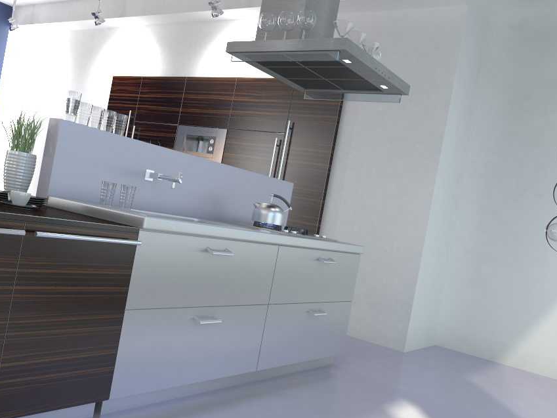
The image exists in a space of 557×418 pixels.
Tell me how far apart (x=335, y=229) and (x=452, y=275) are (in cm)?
132

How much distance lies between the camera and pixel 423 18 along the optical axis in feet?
18.3

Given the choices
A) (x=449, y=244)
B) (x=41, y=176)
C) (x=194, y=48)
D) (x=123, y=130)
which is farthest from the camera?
(x=194, y=48)

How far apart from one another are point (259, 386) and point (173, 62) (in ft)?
16.6

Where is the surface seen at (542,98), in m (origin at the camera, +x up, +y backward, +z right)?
(1.07, -5.72, 2.56)

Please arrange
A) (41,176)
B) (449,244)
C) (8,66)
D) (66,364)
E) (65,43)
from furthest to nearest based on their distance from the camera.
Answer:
1. (8,66)
2. (65,43)
3. (449,244)
4. (41,176)
5. (66,364)

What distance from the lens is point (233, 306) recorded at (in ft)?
10.3

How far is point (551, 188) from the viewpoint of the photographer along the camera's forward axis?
5578 millimetres

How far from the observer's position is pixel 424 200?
17.6 feet

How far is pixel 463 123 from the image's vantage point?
5706 mm

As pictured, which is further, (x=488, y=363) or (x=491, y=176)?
(x=491, y=176)

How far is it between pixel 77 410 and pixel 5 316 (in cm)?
63

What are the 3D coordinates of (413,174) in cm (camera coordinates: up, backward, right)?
(32, -545, 126)

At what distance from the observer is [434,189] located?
5.33 meters

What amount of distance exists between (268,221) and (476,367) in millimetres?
2699

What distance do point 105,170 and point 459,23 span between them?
370 centimetres

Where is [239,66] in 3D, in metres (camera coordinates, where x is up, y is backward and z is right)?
(1.65, -6.78, -0.46)

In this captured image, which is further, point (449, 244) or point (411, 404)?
point (449, 244)

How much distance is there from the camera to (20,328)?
211 centimetres

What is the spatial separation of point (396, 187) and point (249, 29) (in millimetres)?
2661

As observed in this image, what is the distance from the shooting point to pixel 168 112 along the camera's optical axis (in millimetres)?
7255

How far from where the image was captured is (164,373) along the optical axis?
109 inches

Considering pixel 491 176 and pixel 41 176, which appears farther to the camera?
pixel 491 176
